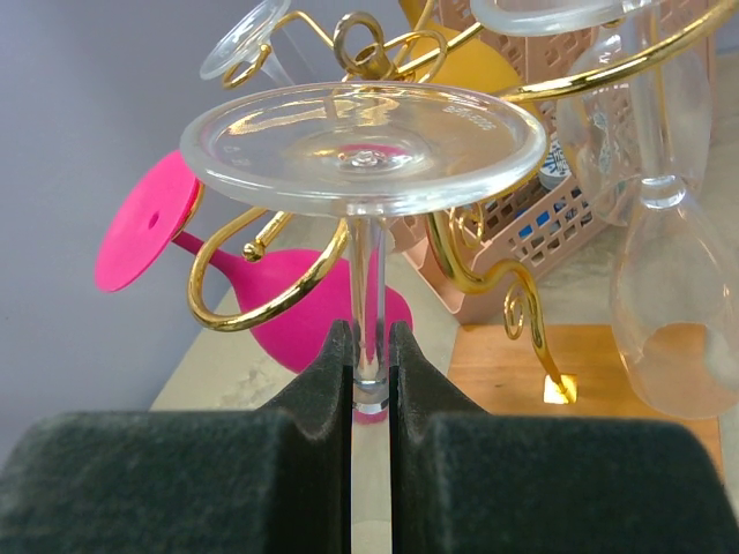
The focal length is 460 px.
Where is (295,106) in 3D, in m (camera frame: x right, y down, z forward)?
(-0.021, -0.046, 0.117)

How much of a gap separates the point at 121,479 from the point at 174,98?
81.5cm

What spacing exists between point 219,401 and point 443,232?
51.2 cm

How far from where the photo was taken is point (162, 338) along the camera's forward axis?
74.9 centimetres

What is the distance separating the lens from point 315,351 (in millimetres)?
262

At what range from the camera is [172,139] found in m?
0.72

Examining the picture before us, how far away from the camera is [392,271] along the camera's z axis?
59.3cm

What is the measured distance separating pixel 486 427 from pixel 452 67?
26.7 cm

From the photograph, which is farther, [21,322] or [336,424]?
[21,322]

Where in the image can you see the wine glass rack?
(265, 300)

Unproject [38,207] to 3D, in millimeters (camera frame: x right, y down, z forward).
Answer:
(-462, -104, 611)

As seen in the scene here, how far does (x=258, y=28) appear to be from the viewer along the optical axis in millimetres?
236

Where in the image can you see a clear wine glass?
[364, 144]

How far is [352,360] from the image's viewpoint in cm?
11.4

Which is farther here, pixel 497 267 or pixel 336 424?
pixel 497 267

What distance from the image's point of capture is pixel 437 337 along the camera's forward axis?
49.7 cm

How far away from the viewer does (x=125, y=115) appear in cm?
67.2

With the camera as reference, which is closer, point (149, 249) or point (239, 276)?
point (149, 249)
